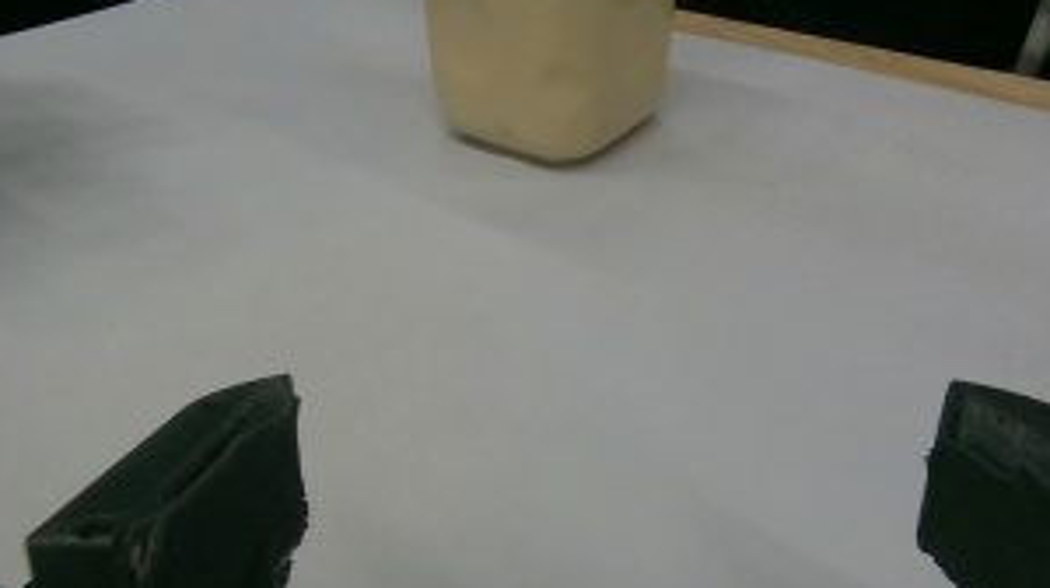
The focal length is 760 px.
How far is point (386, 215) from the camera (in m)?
0.292
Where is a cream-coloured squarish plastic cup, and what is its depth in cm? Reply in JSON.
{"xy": [547, 26], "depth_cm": 27.2}
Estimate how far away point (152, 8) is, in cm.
50.7
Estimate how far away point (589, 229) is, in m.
0.280
